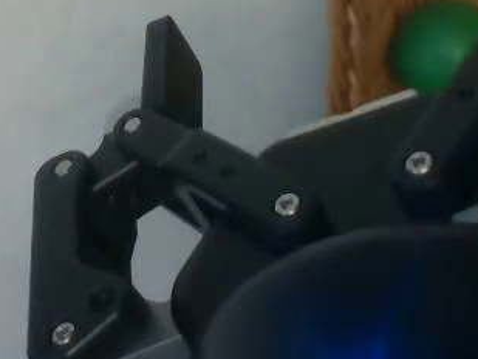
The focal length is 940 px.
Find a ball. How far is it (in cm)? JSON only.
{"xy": [438, 45], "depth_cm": 37.6}
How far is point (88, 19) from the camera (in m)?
0.425
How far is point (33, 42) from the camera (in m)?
0.433
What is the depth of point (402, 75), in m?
0.389
